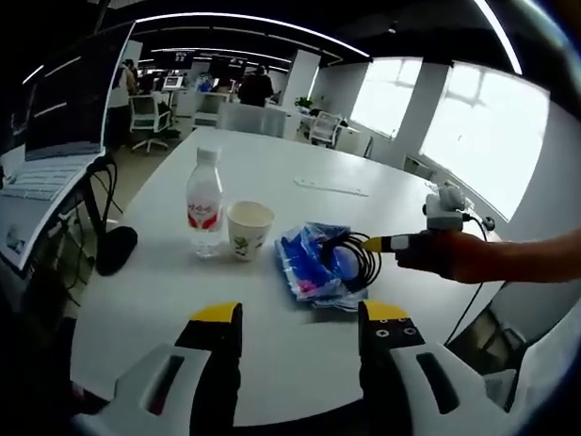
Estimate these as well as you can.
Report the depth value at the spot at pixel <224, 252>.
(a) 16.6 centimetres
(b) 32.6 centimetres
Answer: (b)
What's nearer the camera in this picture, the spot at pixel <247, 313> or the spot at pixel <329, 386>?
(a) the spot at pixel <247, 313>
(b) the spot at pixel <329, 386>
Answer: (b)
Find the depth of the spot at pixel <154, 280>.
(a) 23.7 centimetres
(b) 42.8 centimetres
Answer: (a)
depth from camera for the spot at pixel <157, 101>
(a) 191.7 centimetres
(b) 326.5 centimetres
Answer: (a)
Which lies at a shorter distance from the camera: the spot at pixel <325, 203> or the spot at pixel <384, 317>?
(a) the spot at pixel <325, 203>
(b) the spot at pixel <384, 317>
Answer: (b)
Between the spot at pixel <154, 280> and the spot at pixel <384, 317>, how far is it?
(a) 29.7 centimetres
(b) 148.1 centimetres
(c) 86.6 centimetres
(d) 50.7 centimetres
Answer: (a)
